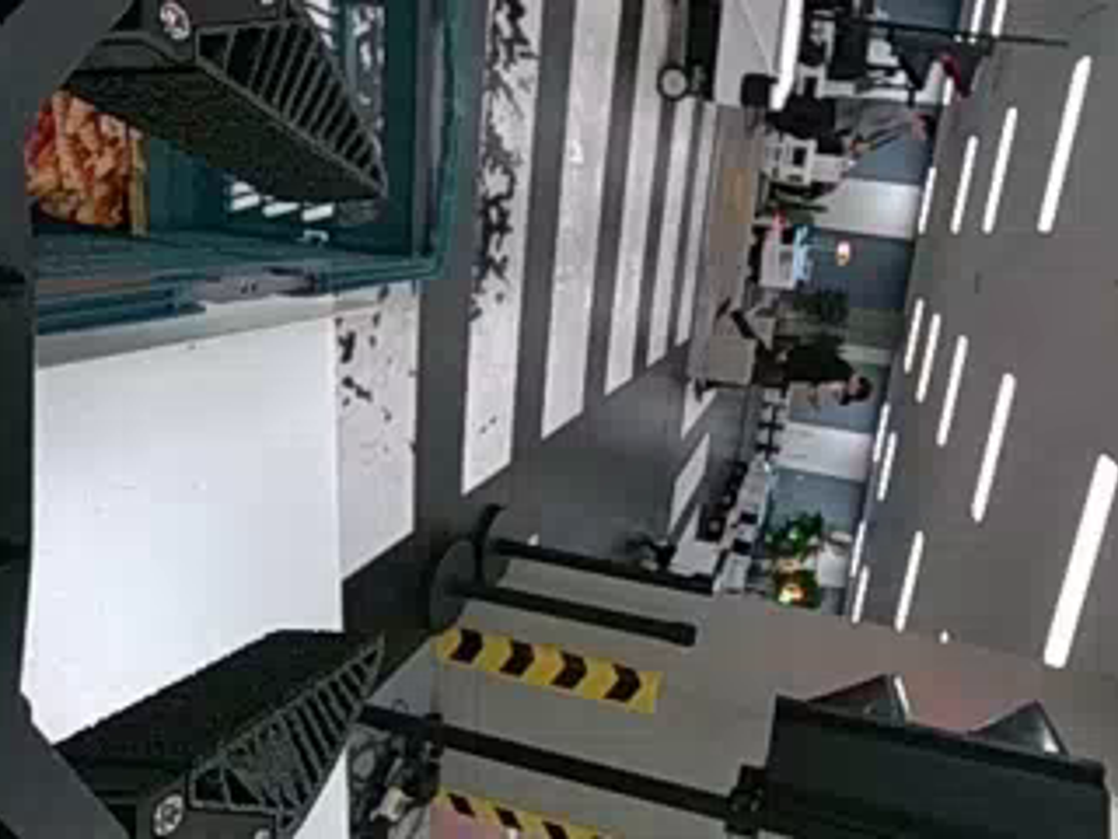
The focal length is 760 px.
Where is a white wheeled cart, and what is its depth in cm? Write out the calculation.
Pixel: (742, 33)
Endpoints: (685, 47), (797, 56)
Size in the image = √((797 − 685)² + (56 − 47)²) = 112 px
Physical size ≈ 61.8 cm
Distance = focal length × physical size ÷ size in the image = 760 × 61.8 ÷ 112 = 419.4 cm
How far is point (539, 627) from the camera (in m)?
2.761
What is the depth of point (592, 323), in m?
3.772
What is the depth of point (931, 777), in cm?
164.2
